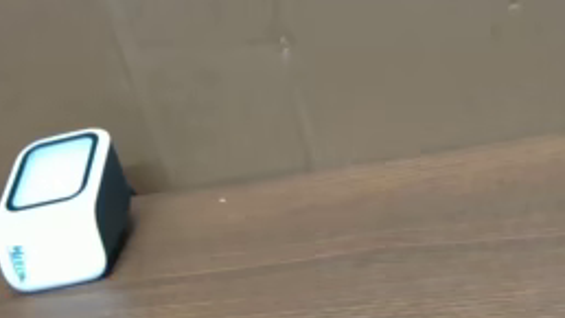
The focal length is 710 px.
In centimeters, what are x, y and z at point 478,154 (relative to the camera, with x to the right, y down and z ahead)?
(16.7, -0.3, 59.8)

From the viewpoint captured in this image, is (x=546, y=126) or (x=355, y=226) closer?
(x=355, y=226)

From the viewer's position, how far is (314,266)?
1.640 ft

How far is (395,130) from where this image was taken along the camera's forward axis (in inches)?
24.76

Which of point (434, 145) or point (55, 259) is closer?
point (55, 259)

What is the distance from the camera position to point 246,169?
26.86 inches

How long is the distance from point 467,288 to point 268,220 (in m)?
0.206

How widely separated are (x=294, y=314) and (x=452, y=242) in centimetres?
12.0

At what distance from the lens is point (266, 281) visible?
49.8 centimetres

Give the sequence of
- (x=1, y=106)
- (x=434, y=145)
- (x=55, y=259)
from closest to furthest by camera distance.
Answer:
1. (x=55, y=259)
2. (x=434, y=145)
3. (x=1, y=106)

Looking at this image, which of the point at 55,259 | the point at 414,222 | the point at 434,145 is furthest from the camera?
the point at 434,145

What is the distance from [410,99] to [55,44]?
1.087 feet

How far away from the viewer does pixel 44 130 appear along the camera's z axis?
72.2 centimetres

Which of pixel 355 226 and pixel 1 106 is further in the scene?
pixel 1 106

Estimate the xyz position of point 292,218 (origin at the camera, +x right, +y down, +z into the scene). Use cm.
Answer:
(0.9, 4.9, 58.0)

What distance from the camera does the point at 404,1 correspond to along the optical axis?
0.579 metres

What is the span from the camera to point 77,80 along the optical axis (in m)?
0.686

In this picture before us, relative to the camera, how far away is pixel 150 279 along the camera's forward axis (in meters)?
0.548

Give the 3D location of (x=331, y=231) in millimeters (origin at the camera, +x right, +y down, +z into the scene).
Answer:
(38, 56, 542)

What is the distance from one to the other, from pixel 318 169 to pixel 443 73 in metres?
0.146

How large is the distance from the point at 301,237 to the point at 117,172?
0.187 m

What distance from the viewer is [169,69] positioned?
0.657 meters

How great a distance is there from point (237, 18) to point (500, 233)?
29.1 centimetres
